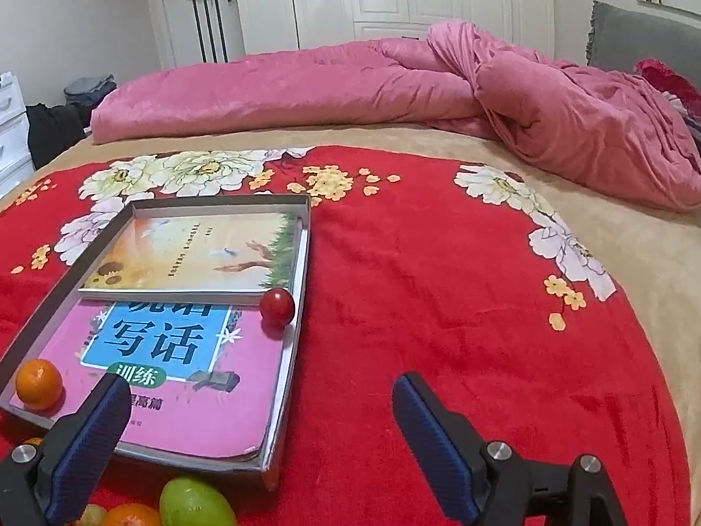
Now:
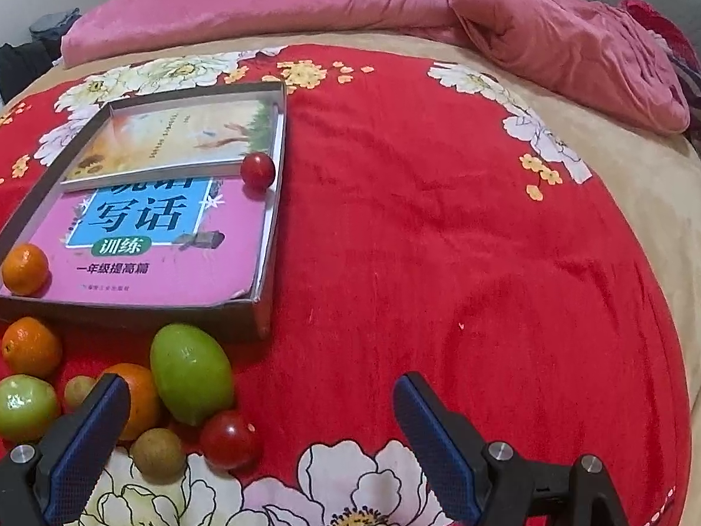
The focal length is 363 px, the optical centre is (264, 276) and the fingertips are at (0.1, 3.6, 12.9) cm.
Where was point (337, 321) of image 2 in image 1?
[346, 483]
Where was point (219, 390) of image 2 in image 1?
out of view
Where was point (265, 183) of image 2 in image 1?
[284, 321]
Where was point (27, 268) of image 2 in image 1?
[41, 385]
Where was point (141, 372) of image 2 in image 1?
[150, 515]
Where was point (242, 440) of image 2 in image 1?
out of view
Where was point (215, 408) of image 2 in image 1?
out of view
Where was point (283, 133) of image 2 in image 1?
[306, 257]
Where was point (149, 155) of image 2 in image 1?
[168, 272]
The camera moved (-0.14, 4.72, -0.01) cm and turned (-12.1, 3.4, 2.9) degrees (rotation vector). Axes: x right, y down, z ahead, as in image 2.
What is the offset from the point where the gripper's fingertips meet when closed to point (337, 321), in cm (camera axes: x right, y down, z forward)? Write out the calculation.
Same point in image 1: (346, 483)
Lens distortion: too large to triangulate
Depth by eye ≈ 19.6 cm
Right of the camera ≈ 4.1 cm
Down from the camera ≈ 2.5 cm
Offset = (right, down, depth) − fingertips = (4.1, 2.5, 19.6) − (0.1, 3.6, 12.9) = (4.0, -1.1, 6.7) cm
Would closing now pinch that exact spot? no
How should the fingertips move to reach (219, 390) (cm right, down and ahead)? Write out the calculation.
Same point in image 1: out of view, so can't triangulate
Depth by eye ≈ 16.5 cm
Right of the camera ≈ -2.1 cm
Down from the camera ≈ 5.4 cm
Offset = (right, down, depth) − fingertips = (-2.1, 5.4, 16.5) − (0.1, 3.6, 12.9) = (-2.2, 1.8, 3.6) cm
Would closing now pinch that exact spot? no
